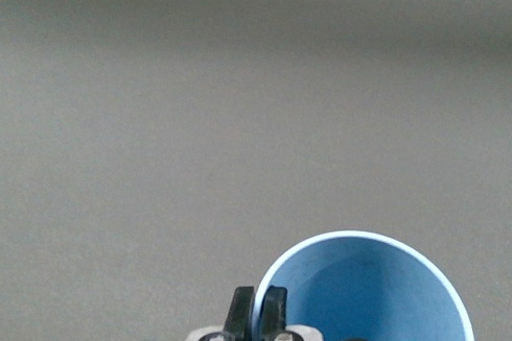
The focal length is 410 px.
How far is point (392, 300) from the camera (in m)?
0.17
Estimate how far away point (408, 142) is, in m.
0.32
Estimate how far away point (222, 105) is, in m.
0.35
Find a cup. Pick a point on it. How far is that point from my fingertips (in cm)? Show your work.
Where the fingertips would meet: at (262, 329), depth ~ 16.4 cm
Cup: at (357, 284), depth ~ 17.9 cm
Ahead = object depth - fingertip depth = 17.9 - 16.4 = 1.5 cm
Right of the fingertips ~ 4.1 cm
Down from the fingertips ~ -1.5 cm
Total distance = sqrt(ahead**2 + right**2 + down**2) = sqrt(1.5**2 + 4.1**2 + (-1.5)**2) = 4.6 cm
